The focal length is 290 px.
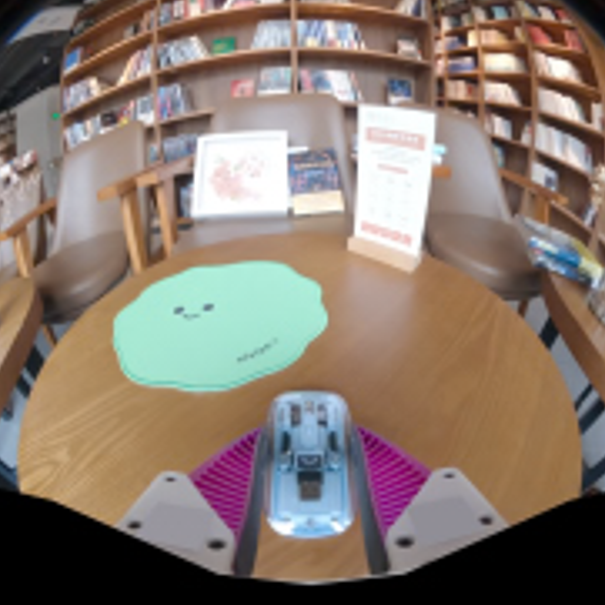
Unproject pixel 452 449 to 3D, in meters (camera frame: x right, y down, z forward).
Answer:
(0.115, 0.111, 0.181)

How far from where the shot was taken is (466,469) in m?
0.165

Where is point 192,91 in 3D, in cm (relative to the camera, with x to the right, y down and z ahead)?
(-79.7, -152.3, 156.1)

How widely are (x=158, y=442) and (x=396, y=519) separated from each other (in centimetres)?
19.4

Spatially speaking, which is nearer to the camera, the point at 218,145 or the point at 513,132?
the point at 218,145

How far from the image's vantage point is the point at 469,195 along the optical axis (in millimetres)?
924

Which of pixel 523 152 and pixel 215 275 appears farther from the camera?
pixel 523 152

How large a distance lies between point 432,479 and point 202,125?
2.247 meters

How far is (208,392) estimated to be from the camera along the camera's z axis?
0.234 meters

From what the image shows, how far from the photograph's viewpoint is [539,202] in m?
0.777

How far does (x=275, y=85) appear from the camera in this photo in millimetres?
1423

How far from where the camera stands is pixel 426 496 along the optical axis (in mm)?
77

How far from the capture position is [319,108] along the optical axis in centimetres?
85.2

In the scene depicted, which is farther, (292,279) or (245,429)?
(292,279)

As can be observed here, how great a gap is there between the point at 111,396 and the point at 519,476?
14.37 inches

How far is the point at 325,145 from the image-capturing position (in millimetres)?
873

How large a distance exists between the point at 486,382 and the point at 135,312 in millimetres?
398

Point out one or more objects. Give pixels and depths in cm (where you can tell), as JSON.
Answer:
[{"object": "picture display", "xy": [238, 175], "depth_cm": 84.2}, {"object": "grey computer mouse", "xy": [309, 462]}, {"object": "small book", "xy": [315, 182], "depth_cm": 84.2}, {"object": "round wooden table", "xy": [439, 366], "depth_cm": 25.1}, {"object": "pale green cloud-shaped mouse mat", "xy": [218, 322], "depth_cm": 30.3}, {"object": "upright sign", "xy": [392, 182], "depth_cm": 34.9}]
